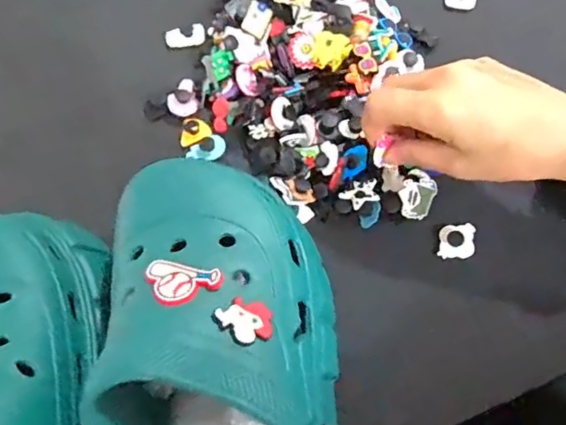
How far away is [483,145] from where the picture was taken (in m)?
0.28

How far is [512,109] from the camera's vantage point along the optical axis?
0.857 ft

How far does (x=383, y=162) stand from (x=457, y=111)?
8.1cm

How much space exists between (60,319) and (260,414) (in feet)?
0.42

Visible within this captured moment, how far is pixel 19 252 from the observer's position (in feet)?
1.04

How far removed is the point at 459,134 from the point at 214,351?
0.572ft

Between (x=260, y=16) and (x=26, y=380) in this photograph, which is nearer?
(x=26, y=380)

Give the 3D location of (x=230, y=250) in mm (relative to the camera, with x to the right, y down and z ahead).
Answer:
(-26, 20, 287)

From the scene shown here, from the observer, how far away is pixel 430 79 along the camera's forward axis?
0.29 m

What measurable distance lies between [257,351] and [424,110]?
159mm

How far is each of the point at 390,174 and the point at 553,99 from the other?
128mm

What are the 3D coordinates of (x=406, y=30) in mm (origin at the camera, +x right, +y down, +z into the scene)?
(99, -145, 400)

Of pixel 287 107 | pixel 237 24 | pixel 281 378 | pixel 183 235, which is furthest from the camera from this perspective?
pixel 237 24

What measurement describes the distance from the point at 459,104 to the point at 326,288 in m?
0.14

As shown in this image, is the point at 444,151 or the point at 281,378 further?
the point at 444,151

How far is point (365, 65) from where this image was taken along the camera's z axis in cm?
37.9

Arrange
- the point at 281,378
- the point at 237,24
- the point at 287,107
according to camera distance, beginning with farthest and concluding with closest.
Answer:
the point at 237,24, the point at 287,107, the point at 281,378

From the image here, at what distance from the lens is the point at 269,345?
0.26 meters

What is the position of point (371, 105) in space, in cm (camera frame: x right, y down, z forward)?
(5.5, -6.5, 30.7)

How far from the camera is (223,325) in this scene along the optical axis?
253 mm

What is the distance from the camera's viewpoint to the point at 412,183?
0.35 meters

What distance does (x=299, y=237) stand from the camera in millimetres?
312
